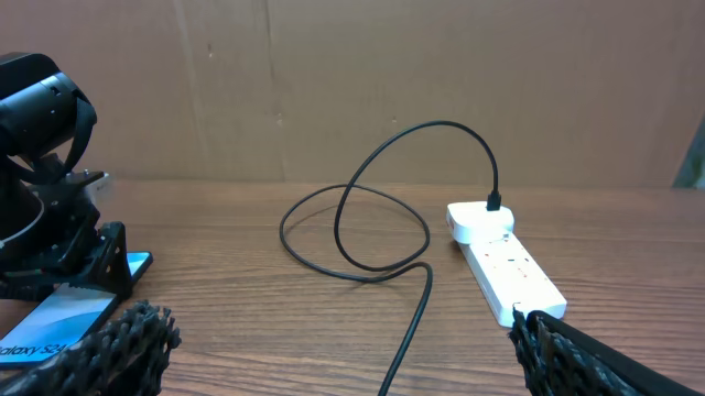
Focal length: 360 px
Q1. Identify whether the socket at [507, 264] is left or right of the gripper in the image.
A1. I'm going with right.

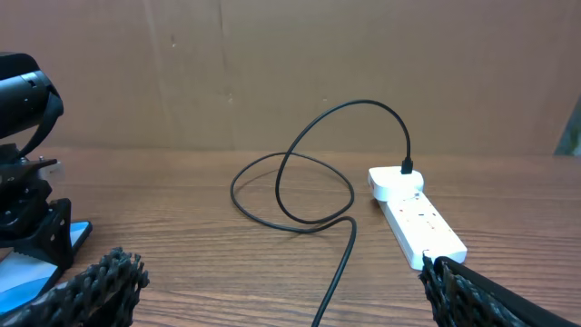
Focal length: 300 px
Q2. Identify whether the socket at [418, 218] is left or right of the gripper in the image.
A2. I'm going with right.

